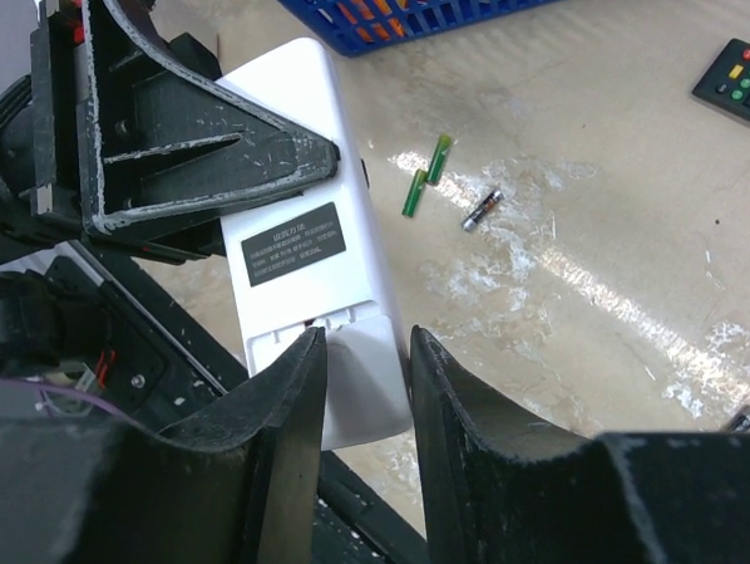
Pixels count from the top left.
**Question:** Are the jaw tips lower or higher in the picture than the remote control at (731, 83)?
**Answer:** lower

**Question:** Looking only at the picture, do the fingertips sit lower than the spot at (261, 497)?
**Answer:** no

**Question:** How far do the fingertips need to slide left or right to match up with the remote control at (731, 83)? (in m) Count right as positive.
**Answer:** 0.268

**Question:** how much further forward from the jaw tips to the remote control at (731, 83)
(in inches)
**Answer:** 10.3

